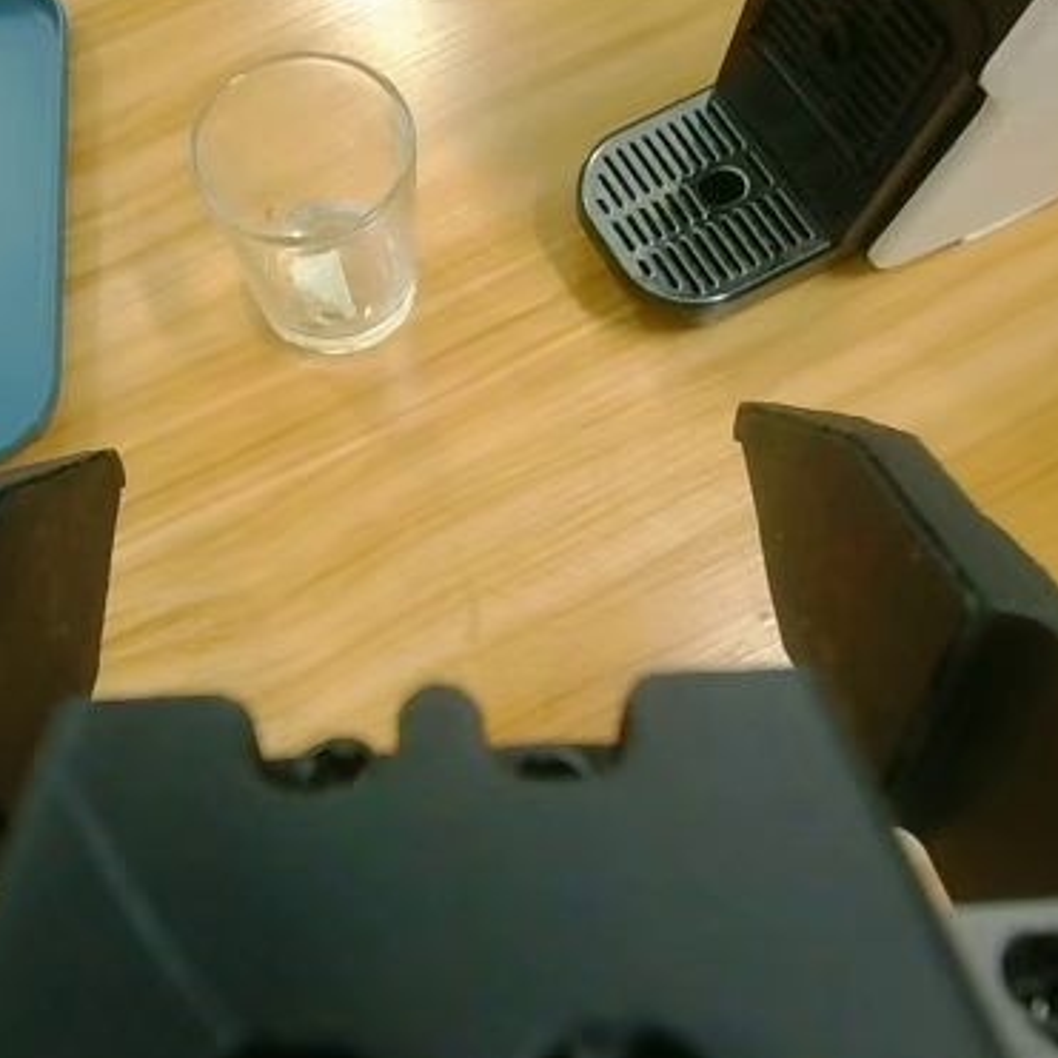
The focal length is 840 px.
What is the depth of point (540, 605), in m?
0.31
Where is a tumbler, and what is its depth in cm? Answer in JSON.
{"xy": [306, 206], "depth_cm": 35.4}
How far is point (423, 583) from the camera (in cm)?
31.2
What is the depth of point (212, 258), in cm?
35.4
